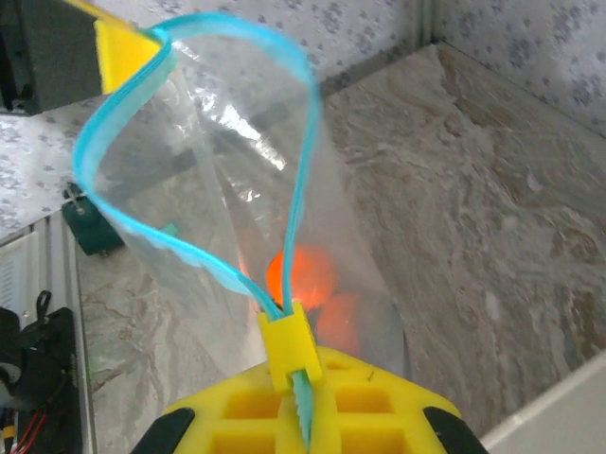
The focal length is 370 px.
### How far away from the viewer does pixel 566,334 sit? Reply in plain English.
I'd estimate 35.9 centimeters.

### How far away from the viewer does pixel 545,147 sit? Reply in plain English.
I'd estimate 48.7 centimeters.

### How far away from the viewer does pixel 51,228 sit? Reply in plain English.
I'd estimate 62.1 centimeters.

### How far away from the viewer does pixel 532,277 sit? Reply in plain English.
I'd estimate 39.7 centimeters.

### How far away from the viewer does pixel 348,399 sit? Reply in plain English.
I'd estimate 7.2 centimeters.

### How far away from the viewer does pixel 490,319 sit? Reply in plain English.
I'd estimate 38.3 centimeters.

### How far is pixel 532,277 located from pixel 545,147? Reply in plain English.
Roughly 19.9 centimeters in a straight line.

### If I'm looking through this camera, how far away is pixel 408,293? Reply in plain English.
41.9 centimeters from the camera.

